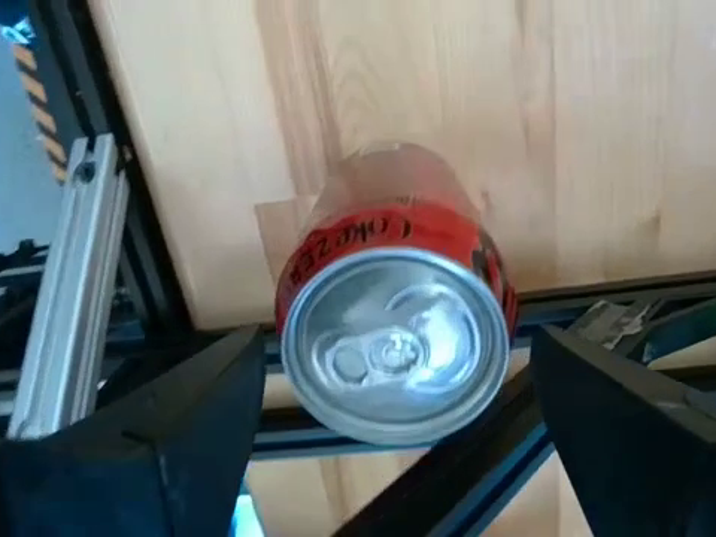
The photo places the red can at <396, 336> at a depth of 0.12 m.
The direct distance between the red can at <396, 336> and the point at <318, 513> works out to 0.24 m.
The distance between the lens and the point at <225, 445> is 0.08 m.
